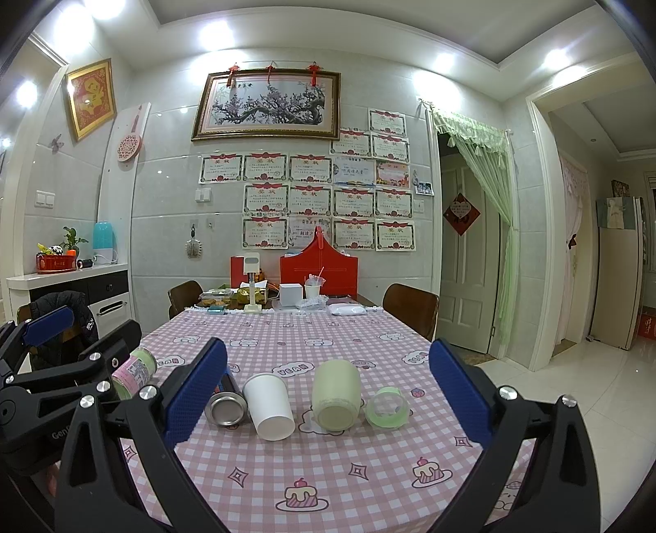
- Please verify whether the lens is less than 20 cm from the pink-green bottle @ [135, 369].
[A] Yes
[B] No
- [B] No
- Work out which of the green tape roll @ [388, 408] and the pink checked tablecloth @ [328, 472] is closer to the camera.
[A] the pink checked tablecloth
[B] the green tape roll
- [A] the pink checked tablecloth
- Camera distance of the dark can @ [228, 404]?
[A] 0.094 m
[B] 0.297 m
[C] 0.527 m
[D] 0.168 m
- [B] 0.297 m
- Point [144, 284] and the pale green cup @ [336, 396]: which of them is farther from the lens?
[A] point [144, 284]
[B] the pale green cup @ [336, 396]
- [A] point [144, 284]
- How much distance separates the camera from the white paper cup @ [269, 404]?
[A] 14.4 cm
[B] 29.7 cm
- [B] 29.7 cm
